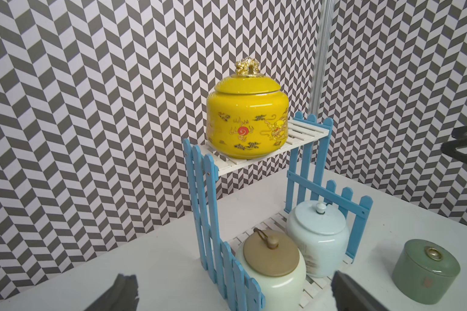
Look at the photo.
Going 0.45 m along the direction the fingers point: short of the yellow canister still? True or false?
false
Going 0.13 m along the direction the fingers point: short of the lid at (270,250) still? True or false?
true
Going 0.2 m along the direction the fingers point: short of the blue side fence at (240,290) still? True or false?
false
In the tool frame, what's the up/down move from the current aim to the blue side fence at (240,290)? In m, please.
That's 0.219 m down, gripper frame.
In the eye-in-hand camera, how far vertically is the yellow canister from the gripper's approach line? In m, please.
Approximately 0.031 m up.
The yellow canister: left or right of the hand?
Right!
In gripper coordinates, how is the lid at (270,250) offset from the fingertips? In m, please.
Move 0.085 m right, 0.205 m down and 0.195 m forward.
